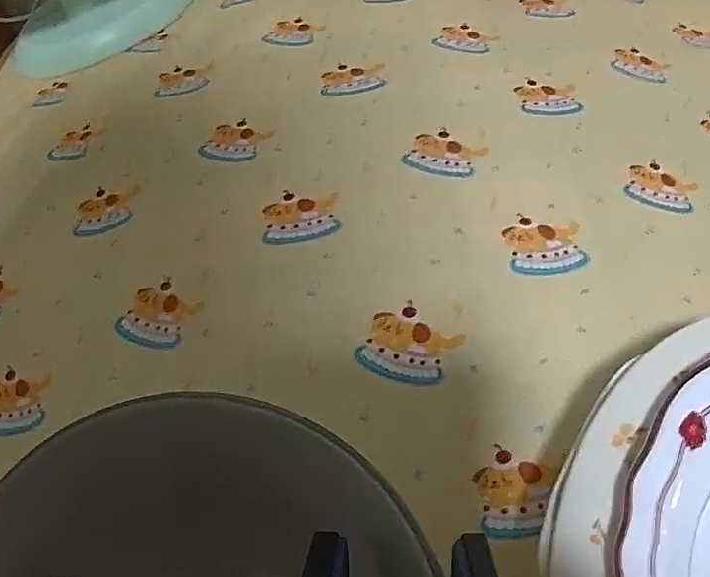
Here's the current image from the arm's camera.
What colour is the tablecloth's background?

Pale yellow

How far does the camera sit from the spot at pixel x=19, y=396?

Around 25 centimeters.

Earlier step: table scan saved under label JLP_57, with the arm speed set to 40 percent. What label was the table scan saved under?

The table scan was saved under the label JLP_57.

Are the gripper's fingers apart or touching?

Apart

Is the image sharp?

It is slightly soft and grainy, but the printed pattern is still clear.

